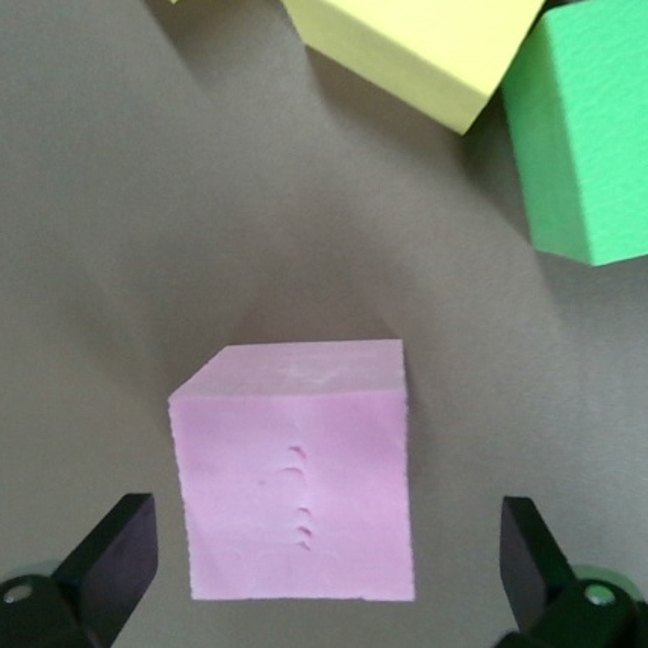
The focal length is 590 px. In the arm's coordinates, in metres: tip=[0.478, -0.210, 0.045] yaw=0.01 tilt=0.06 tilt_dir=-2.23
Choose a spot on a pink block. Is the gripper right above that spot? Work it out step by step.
Pink block: pixel (297, 470)
Where the gripper would land: (328, 529)
Error right in the picture ~ -0.007 m
Error up in the picture ~ 0.020 m
Picture right, in the arm's axes = (cos(yaw), sin(yaw)) = (cos(0.01), sin(0.01)) = (1.000, 0.010)
Picture up, in the arm's axes = (-sin(yaw), cos(yaw)) = (-0.010, 1.000)
Move = error right * picture right + error up * picture up = -0.007 * (1.000, 0.010) + 0.020 * (-0.010, 1.000) = (-0.007, 0.020) m
Goal = tip + move = (0.478, -0.210) + (-0.007, 0.020) = (0.471, -0.190) m
Length of the move = sqrt((-0.007)**2 + 0.020**2) = 0.021 m
Lined up (within 0.02 m)? 0.021 >= 0.02, so no
